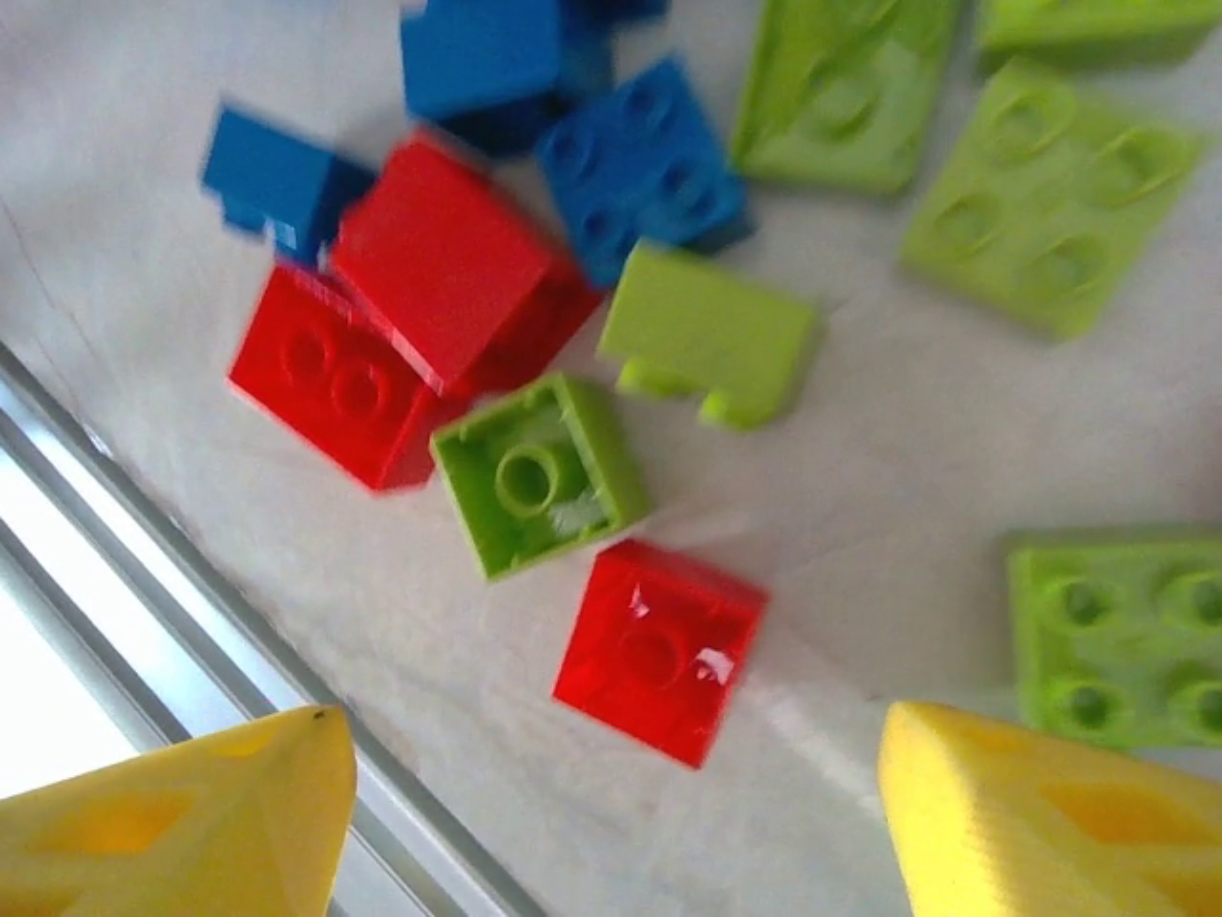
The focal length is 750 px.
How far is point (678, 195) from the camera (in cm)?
13.2
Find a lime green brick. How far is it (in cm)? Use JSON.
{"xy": [539, 474], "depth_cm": 15.2}
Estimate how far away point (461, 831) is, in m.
0.182
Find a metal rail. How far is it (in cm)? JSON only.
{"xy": [191, 593], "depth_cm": 20.7}
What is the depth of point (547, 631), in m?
0.170
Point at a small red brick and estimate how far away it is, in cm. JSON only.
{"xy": [659, 650], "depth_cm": 14.0}
